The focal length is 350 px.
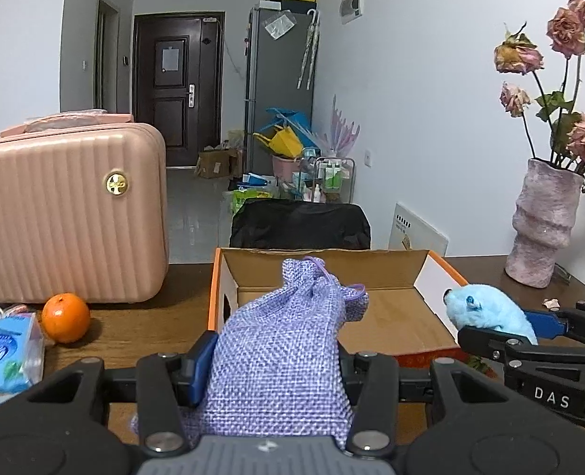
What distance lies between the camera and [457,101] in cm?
112.6

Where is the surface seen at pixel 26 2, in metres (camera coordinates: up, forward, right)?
(1.798, 1.597, -1.915)

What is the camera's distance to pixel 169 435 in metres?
0.059

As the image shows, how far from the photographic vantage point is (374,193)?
72.67 inches

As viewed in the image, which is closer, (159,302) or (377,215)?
(159,302)

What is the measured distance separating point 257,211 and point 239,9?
396.8 cm

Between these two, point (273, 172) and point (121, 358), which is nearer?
point (121, 358)

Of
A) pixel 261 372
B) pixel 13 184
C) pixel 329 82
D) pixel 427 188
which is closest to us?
pixel 261 372

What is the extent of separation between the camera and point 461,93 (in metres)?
1.093

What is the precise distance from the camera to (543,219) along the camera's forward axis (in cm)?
53.6

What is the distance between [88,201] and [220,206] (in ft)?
9.856

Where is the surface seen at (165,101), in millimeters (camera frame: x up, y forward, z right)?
(1817, 4225, -1648)

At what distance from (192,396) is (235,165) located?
13.978 feet

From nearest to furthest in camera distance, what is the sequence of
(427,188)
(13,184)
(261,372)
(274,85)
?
1. (261,372)
2. (13,184)
3. (427,188)
4. (274,85)

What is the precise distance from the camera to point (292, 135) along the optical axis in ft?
8.499

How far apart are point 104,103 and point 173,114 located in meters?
1.167

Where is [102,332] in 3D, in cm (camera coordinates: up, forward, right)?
(-11.9, 39.0, -23.9)

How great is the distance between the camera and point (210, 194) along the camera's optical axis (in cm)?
364.2

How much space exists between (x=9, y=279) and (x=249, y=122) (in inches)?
107.05

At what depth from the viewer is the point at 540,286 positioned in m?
0.584

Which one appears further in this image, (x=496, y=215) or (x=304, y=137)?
(x=304, y=137)

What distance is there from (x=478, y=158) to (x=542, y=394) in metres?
1.111

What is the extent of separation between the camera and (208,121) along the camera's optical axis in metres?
4.478
